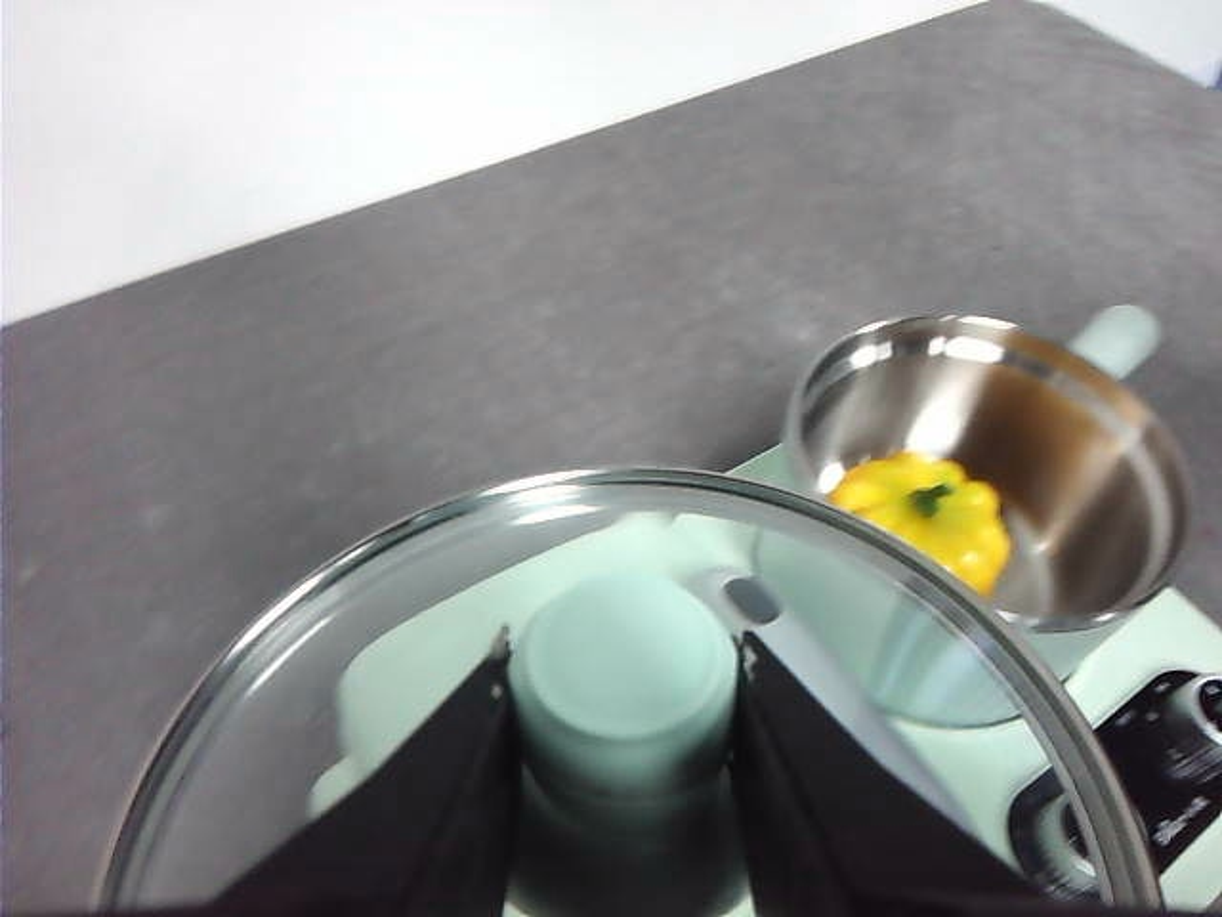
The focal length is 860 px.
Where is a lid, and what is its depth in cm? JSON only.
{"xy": [312, 696], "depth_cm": 15.6}
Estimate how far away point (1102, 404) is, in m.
0.376
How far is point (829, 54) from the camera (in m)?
0.822
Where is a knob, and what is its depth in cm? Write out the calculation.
Position in the image: (1194, 705)
Opposite edges: (1193, 679), (1193, 780)
Span in the image = 780 - 679 = 101 px
Real span ≈ 4.1 cm
Depth = focal length · real span / span in the image = 860 · 4.1 / 101 = 34.9 cm
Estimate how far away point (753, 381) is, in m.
0.559
